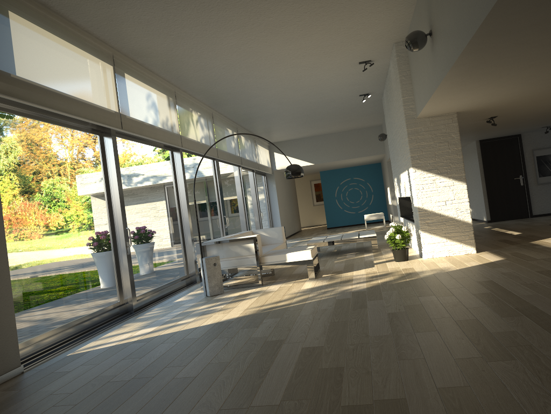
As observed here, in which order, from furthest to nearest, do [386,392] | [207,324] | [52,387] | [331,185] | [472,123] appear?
[331,185]
[472,123]
[207,324]
[52,387]
[386,392]

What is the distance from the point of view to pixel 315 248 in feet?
21.7

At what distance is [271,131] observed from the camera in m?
12.8

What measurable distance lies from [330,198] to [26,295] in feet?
48.0

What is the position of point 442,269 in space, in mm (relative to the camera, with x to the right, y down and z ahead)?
(1945, 801, 5556)

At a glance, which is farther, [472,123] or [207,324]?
[472,123]

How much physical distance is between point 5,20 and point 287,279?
4306 millimetres

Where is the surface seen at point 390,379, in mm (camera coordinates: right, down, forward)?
(588, 914, 2441)

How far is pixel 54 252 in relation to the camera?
4.41 m

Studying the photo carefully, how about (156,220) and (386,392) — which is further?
(156,220)

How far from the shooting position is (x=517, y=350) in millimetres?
2622

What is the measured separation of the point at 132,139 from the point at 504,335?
477 cm

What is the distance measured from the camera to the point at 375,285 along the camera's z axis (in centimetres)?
510

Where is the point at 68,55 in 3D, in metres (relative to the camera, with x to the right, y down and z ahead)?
(-2.00, -1.41, 4.62)

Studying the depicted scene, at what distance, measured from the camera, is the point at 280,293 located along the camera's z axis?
17.8 feet

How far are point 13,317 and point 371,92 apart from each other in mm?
7865

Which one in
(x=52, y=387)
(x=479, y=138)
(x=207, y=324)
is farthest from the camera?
(x=479, y=138)

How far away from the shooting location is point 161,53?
5.89m

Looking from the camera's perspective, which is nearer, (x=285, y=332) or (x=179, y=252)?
(x=285, y=332)

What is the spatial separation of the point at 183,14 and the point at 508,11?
3175mm

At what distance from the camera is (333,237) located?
8.90m

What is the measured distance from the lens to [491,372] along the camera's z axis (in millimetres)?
2358

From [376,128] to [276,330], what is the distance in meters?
11.4
